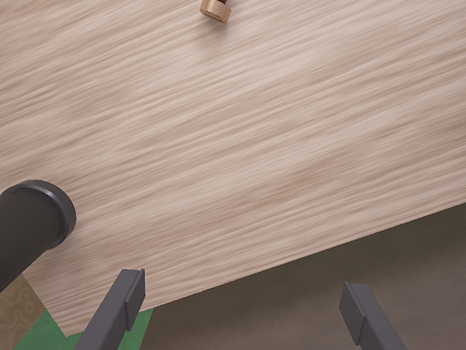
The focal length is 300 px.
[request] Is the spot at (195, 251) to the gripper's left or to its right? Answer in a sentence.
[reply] It's left for the spot at (195, 251).
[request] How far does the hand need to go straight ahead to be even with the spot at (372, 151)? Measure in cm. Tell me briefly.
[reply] 21.6 cm in the pointing direction.
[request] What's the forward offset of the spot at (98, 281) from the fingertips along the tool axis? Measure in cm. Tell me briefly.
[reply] About 20.8 cm.
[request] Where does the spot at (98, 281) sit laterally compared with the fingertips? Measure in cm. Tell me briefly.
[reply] About 19.5 cm to the left, I think.
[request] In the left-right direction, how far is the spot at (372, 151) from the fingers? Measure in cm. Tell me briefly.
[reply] About 15.9 cm to the right, I think.
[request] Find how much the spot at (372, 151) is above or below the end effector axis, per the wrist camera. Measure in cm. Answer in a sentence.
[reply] Jog 2.9 cm up.
